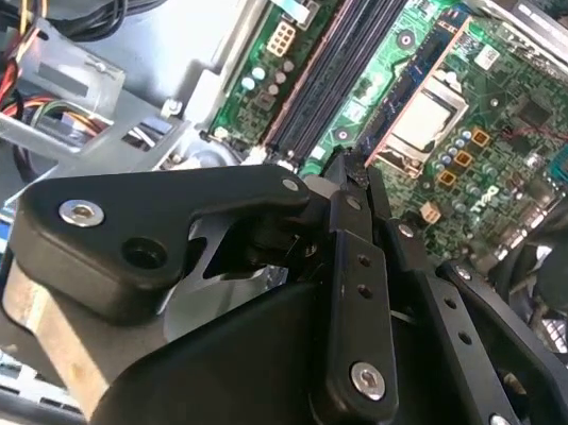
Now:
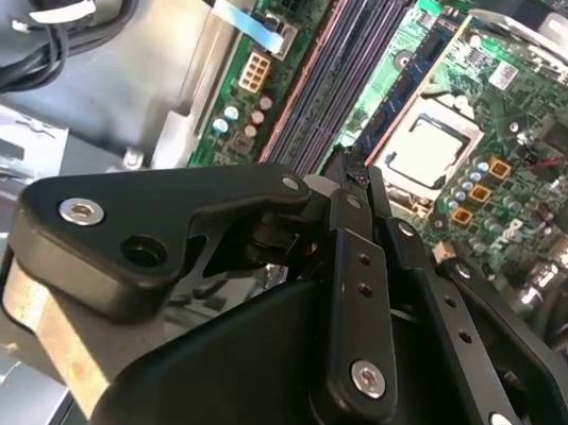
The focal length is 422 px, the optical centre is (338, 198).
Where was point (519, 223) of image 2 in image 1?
[496, 190]
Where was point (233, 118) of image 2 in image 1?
[259, 78]
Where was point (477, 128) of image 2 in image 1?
[463, 100]
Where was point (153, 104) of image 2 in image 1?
[191, 62]
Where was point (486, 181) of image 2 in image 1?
[469, 148]
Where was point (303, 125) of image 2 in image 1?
[317, 89]
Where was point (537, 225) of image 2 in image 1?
[511, 191]
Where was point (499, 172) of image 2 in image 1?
[480, 140]
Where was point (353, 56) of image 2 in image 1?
[364, 32]
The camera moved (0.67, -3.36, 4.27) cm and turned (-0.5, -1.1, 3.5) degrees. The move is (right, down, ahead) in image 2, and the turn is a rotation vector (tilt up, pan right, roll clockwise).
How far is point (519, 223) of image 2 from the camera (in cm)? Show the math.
Same point in image 1: (496, 190)
Lens distortion: small
Corrected for the turn = (496, 190) rotated by (0.5, 1.1, -3.5) degrees = (504, 176)
Shift in y = 176 - 223 = -47 px
Pixels from centre = 176 - 198 = -22 px
Depth = (focal length * move down - pixels from centre * move ahead) / shift = (422 * (-3.36) - (-22) * 4.27) / (-47) = (-1417.92 - (-93.94)) / (-47) = -1323.98 / (-47) = 28.2 cm
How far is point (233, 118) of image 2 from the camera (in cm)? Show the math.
Same point in image 1: (259, 78)
Lens distortion: small
Corrected for the turn = (259, 78) rotated by (0.5, 1.1, -3.5) degrees = (260, 79)
Shift in y = 79 - 118 = -39 px
Pixels from centre = 79 - 198 = -119 px
Depth = (focal length * move down - pixels from centre * move ahead) / shift = (422 * (-3.36) - (-119) * 4.27) / (-39) = (-1417.92 - (-508.13)) / (-39) = -909.79 / (-39) = 23.3 cm
